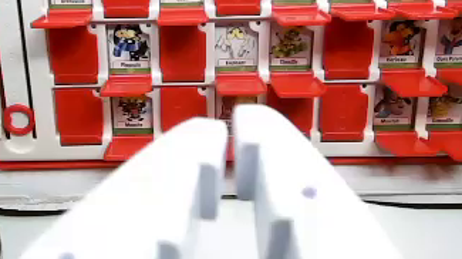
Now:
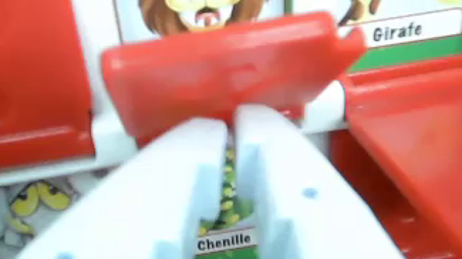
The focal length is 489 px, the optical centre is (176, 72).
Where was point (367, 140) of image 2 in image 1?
[332, 13]
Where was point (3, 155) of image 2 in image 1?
[237, 10]
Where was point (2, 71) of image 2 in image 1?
out of view
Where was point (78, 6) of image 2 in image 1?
out of view
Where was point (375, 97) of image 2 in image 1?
[338, 8]
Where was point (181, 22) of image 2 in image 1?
out of view
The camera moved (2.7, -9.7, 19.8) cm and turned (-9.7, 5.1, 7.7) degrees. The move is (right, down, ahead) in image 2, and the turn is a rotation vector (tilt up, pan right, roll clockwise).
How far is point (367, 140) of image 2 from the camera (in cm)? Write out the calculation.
In image 1: (332, 13)
Lens distortion: small
Without the rotation = (332, 13) rotated by (9.7, -5.1, -7.7) degrees = (275, -89)
Shift in y = -89 - 140 = -229 px
Pixels from centre = -89 - 72 = -161 px
Depth = (focal length · move down - pixels from centre · move ahead) / shift = (489 · (-9.7) - (-161) · 19.8) / (-229) = (-4743.3 - (-3187.8)) / (-229) = -1555.5 / (-229) = 6.8 cm
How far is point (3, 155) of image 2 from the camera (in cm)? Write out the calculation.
In image 1: (237, 10)
Lens distortion: small
Without the rotation = (237, 10) rotated by (9.7, -5.1, -7.7) degrees = (180, -81)
Shift in y = -81 - 155 = -236 px
Pixels from centre = -81 - 72 = -153 px
Depth = (focal length · move down - pixels from centre · move ahead) / shift = (489 · (-9.7) - (-153) · 19.8) / (-236) = (-4743.3 - (-3029.4)) / (-236) = -1713.9 / (-236) = 7.3 cm
